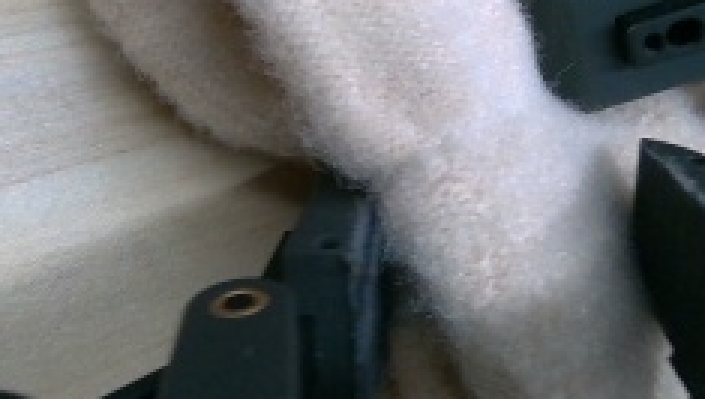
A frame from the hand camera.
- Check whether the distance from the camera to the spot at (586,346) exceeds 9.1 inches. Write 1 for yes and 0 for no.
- 0
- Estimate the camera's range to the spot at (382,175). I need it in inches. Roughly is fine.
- Approximately 3 inches.
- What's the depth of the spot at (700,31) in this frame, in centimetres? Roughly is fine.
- It's about 10 centimetres away.
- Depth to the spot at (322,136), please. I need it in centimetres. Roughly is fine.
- Maybe 9 centimetres.
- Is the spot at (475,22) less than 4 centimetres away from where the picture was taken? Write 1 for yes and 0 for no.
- 0
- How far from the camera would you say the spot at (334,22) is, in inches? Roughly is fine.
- About 4 inches from the camera.
